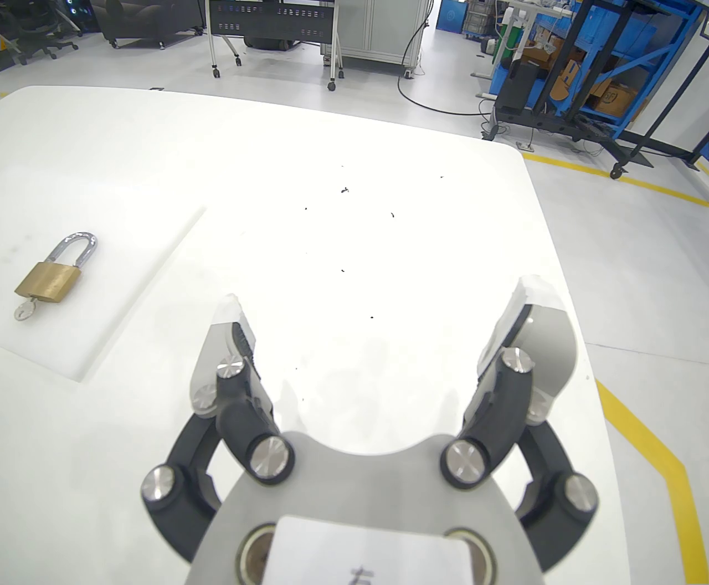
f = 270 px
| the point at (x=272, y=29) camera range | 203.2 centimeters. |
| Euclidean the point at (x=189, y=376)–the point at (x=116, y=459) | 6.5 centimeters. |
| distant one of the point at (x=616, y=298), the point at (x=181, y=13) | The point at (x=181, y=13). |
| Euclidean the point at (x=289, y=366)–the point at (x=181, y=13) | 441.5 centimeters. |
